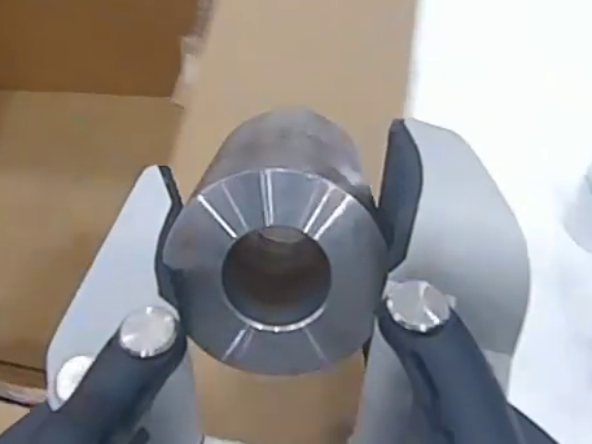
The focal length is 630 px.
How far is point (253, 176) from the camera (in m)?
0.104
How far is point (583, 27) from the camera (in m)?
0.425
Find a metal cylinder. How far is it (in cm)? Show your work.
Pixel: (276, 250)
Opposite edges: (175, 275), (374, 217)
Size in the image = sqrt((374 - 175)**2 + (275 - 217)**2) = 207 px
True size ~ 3.5 cm
Distance = focal length * true size / size in the image = 630 * 3.5 / 207 = 10.7 cm
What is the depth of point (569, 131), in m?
0.397
